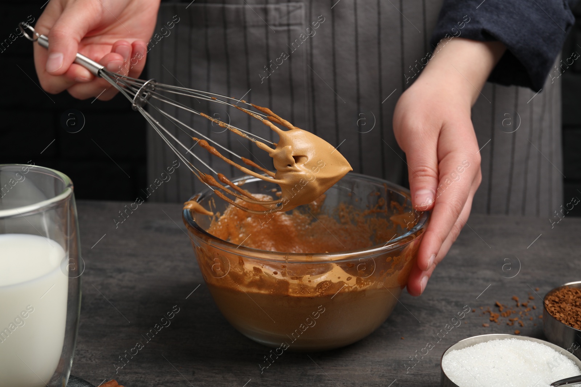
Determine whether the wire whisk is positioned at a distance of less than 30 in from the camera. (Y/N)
Y
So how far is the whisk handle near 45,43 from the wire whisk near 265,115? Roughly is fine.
roughly 8 in
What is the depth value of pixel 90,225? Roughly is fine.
roughly 29 in
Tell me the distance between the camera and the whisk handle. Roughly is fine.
roughly 25 in
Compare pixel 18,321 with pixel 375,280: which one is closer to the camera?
pixel 18,321
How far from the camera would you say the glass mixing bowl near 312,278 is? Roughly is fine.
roughly 20 in
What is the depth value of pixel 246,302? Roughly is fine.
roughly 21 in
